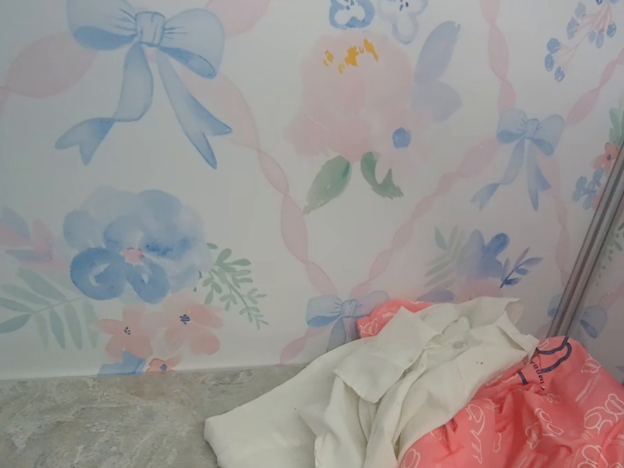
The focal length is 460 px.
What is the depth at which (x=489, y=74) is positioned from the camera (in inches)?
27.36

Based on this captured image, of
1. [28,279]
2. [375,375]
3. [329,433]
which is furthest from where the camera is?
[28,279]

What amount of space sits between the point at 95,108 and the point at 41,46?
6.1 centimetres

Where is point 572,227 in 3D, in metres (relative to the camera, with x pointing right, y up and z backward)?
(0.515, 0.014, -0.850)

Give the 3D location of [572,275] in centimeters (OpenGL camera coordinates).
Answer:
(54.2, -7.9, -88.3)

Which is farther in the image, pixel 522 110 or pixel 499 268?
pixel 499 268

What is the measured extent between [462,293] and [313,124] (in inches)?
15.40

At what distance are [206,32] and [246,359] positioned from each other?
1.289 ft

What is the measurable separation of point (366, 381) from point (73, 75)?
424mm

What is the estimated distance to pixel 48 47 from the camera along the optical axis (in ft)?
1.741

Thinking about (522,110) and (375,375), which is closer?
(375,375)

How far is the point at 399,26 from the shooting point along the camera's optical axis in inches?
24.99

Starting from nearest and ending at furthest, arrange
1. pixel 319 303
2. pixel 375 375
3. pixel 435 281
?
pixel 375 375 → pixel 319 303 → pixel 435 281

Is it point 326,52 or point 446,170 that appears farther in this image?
point 446,170

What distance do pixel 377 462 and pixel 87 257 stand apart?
39.6cm

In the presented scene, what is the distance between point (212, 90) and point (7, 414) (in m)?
0.385

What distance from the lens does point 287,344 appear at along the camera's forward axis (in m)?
0.711

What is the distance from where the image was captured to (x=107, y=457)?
480 millimetres

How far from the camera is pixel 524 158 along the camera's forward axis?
76.0 cm

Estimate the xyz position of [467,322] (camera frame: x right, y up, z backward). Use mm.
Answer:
(213, -114, -598)

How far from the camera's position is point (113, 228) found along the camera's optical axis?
0.591 meters

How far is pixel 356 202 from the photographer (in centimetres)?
68.5

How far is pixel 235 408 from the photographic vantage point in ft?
1.820
